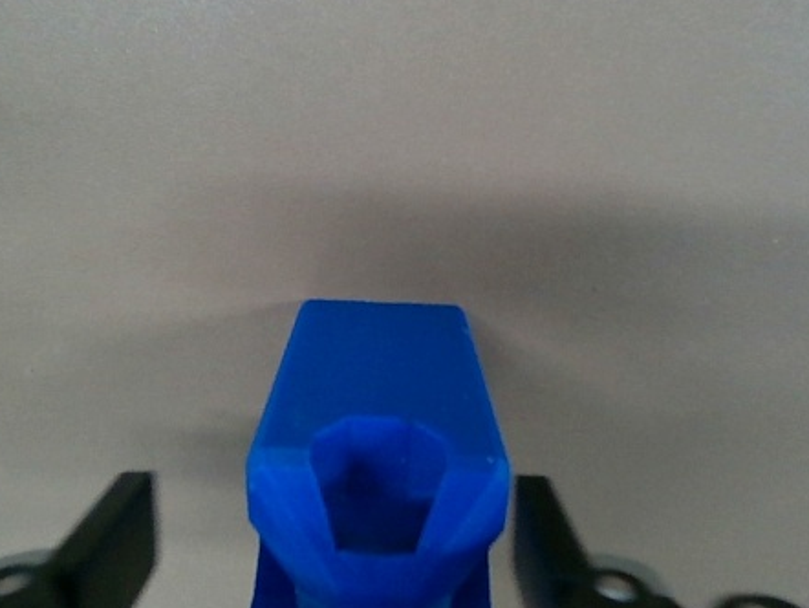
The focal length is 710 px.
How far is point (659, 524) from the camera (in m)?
0.217
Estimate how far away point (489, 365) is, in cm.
20.4
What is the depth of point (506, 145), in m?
0.188
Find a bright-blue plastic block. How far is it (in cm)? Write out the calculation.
Position in the image: (376, 458)
Endpoints: (247, 487), (507, 490)
Apparent span = √((507 - 247)² + (490 - 487)²) = 260 px
Physical span ≈ 4.5 cm
Distance = focal length × physical span / apparent span = 710 × 4.5 / 260 = 12.3 cm
